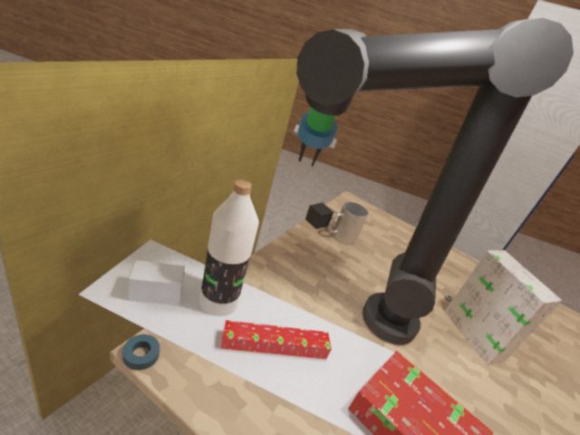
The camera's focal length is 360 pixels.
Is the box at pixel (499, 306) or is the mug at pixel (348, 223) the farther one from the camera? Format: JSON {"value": "mug"}
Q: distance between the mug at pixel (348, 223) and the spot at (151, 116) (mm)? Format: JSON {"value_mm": 618}
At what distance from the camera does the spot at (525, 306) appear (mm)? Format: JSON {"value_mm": 788}
